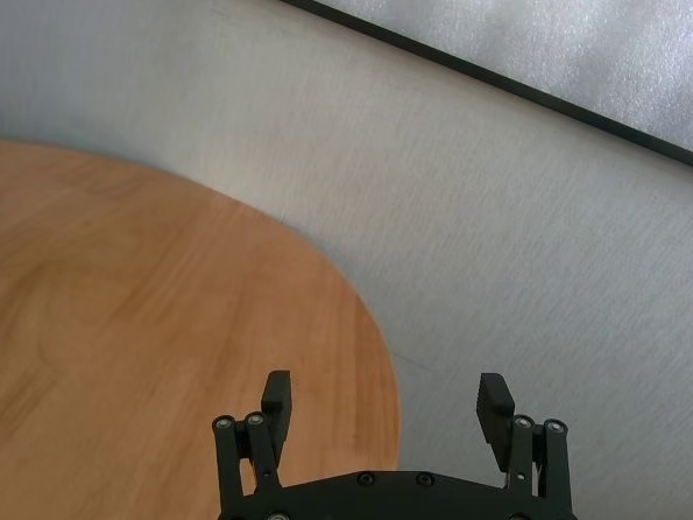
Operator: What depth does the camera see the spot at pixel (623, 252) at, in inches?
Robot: 19.3 in
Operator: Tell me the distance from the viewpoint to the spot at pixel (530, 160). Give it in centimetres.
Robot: 48.3 cm
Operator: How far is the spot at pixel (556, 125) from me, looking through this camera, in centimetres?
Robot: 46.3 cm
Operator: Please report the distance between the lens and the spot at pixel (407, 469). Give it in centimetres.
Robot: 69.8 cm
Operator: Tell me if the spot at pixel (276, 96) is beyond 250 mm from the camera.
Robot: yep
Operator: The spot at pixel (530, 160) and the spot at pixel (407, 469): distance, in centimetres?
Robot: 48.9 cm
